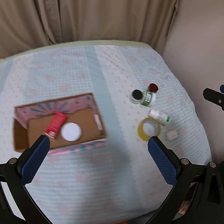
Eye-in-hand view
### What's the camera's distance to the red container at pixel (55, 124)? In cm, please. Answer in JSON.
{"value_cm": 38.0}

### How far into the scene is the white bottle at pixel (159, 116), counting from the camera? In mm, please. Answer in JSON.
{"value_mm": 479}

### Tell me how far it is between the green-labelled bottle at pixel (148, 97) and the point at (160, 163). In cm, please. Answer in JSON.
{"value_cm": 42.9}

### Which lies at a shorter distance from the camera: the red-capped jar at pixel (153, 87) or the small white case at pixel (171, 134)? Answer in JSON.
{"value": "small white case"}

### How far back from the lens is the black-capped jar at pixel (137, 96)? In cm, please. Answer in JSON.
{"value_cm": 50.1}

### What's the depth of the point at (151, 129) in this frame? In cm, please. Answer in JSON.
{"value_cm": 47.9}

